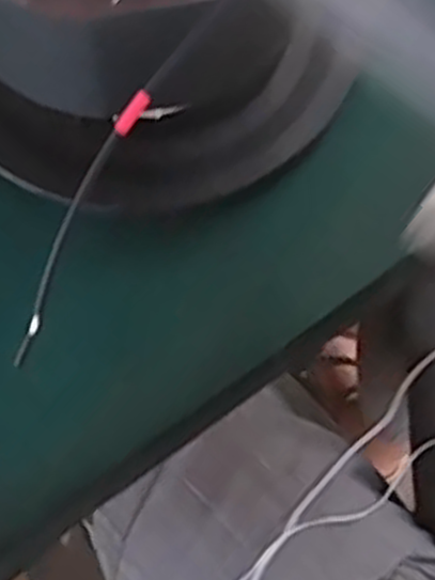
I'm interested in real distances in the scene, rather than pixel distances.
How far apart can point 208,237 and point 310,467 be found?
0.255 meters

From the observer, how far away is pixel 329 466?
55.9cm

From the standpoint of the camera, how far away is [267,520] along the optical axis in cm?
51.6

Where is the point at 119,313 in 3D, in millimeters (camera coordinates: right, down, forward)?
(-41, 9, 346)

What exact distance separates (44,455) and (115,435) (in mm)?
30

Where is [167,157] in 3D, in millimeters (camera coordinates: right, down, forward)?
(-20, -53, 334)

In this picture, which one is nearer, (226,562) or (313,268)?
(313,268)

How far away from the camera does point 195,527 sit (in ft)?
1.670

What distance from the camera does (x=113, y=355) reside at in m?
0.346

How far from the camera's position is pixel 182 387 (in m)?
0.344

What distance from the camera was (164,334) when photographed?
13.56 inches

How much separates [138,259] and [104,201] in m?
0.027

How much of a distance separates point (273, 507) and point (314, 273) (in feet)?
0.767

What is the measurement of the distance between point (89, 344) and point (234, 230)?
0.250 feet

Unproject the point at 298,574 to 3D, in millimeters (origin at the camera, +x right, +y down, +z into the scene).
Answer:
(43, 156, 499)

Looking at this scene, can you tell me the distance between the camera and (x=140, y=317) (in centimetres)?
34.5

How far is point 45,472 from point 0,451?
0.066 feet

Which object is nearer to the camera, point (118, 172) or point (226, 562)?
point (118, 172)

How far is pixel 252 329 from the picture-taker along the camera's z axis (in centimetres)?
33.9

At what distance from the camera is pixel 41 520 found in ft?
1.106
